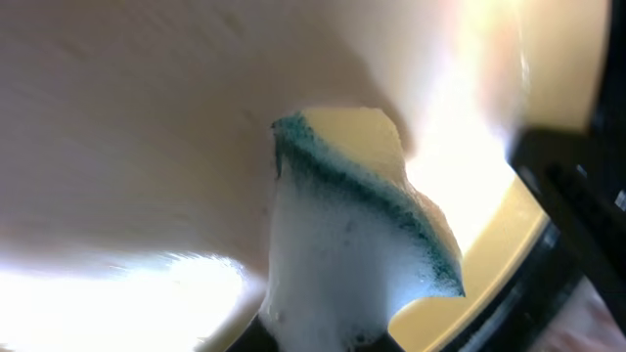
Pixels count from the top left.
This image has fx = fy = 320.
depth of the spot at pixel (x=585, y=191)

10.4 centimeters

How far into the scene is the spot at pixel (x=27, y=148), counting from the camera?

6.6 centimeters

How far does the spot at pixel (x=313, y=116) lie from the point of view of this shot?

8.3 centimeters

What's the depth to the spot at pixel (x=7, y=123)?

6.3 centimeters

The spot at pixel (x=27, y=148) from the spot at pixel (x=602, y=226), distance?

15.6 centimeters

